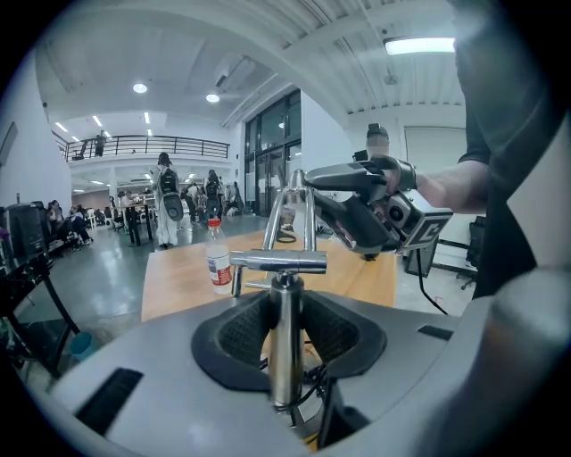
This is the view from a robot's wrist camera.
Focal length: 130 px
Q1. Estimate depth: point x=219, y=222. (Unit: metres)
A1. Approx. 0.35 m.

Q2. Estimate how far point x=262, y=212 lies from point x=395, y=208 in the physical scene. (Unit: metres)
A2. Approx. 5.40 m.

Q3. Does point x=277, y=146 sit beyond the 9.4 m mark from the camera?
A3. No.

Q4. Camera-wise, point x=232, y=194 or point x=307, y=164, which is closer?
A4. Point x=307, y=164.

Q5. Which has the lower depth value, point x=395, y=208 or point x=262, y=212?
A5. Point x=395, y=208.

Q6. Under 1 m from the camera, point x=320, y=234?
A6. No.

